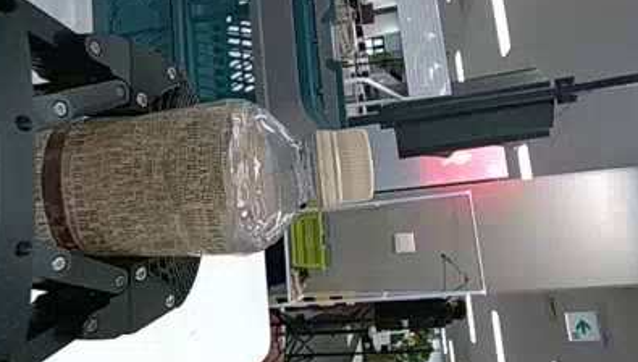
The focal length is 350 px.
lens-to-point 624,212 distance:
2.0 m
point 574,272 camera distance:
2.0 m
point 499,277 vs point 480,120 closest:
point 480,120
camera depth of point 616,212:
2.0 m
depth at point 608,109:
2.4 m
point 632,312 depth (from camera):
2.4 m
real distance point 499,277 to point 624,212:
0.8 m
